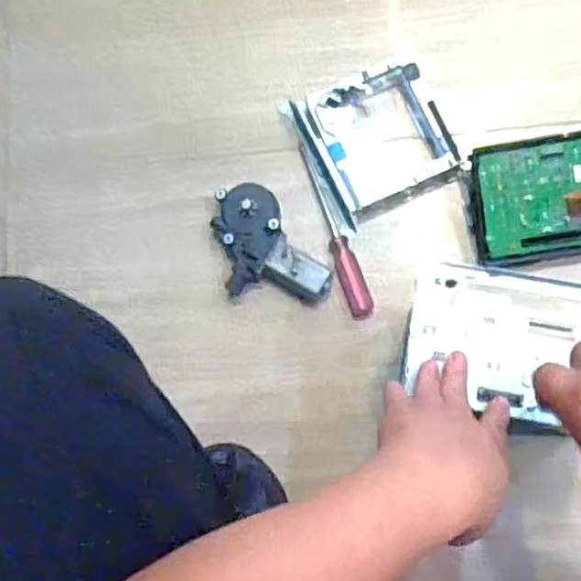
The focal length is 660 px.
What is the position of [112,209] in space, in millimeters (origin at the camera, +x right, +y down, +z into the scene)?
(-207, -94, 781)

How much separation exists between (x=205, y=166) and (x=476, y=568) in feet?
1.718

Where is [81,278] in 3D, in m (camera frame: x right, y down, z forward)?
(-0.232, -0.013, 0.745)

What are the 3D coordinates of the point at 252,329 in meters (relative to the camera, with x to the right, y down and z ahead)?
(-0.040, 0.042, 0.705)

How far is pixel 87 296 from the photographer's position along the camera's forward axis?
2.413 ft

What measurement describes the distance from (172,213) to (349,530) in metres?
0.535

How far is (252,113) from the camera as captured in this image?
30.85 inches

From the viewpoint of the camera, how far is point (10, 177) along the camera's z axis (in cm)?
80.2

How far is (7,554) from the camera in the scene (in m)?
0.370

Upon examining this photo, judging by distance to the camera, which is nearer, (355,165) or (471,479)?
(471,479)

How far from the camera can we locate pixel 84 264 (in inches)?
29.57

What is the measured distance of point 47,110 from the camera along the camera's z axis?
2.649 ft

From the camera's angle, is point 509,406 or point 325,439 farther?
point 325,439

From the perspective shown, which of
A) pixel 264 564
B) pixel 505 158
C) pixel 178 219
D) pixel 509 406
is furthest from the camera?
pixel 178 219

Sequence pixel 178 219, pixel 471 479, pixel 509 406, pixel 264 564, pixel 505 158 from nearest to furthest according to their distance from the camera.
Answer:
pixel 264 564 → pixel 471 479 → pixel 509 406 → pixel 505 158 → pixel 178 219

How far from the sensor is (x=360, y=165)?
0.718m

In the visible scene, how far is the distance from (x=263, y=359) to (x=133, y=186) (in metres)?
0.269

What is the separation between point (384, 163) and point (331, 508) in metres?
0.479

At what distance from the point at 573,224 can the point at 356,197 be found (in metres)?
0.223

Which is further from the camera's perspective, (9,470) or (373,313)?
(373,313)

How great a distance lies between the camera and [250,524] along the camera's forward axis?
1.026 feet

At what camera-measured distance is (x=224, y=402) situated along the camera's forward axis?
674 millimetres

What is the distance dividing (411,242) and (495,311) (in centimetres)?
19.7
